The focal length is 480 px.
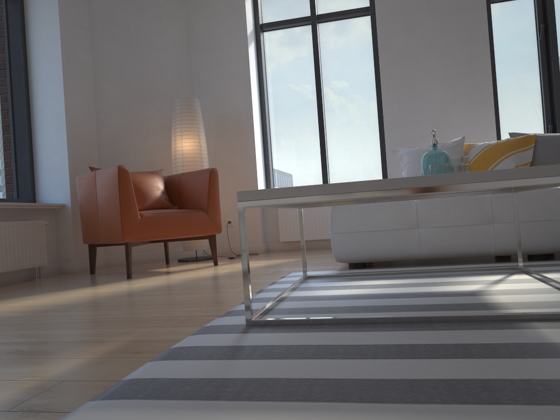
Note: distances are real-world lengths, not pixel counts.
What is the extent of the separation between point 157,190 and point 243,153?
1.34 m

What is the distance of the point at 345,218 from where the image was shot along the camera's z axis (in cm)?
294

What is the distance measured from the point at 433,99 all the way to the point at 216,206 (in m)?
2.32

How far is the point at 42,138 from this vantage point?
165 inches

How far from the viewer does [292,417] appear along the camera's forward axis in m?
0.82

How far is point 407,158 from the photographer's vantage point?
11.9ft

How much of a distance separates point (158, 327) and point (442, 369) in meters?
1.03

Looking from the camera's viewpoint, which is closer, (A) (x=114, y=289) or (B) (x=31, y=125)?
(A) (x=114, y=289)

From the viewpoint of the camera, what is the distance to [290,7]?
537 centimetres

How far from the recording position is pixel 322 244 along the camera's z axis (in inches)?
195

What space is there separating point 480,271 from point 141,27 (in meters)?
4.04

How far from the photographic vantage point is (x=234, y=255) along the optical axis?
16.1 feet

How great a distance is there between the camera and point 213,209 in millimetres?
3872

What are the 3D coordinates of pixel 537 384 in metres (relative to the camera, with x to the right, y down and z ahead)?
(0.47, 0.32, 0.89)

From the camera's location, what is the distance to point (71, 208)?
4.15 meters

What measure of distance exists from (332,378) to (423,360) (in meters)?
0.23

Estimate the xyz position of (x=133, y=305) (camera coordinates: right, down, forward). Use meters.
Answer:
(-0.67, 0.43, 2.21)

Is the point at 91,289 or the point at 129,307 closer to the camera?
the point at 129,307

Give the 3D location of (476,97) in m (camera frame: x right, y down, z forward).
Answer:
(1.82, -1.04, 4.51)

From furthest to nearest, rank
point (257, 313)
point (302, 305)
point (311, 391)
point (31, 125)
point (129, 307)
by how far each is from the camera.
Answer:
point (31, 125) > point (129, 307) > point (302, 305) > point (257, 313) > point (311, 391)

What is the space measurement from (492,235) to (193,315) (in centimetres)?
180

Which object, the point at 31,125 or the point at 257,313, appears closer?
the point at 257,313

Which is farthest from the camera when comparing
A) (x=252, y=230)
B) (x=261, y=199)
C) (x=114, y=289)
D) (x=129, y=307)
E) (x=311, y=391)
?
(x=252, y=230)
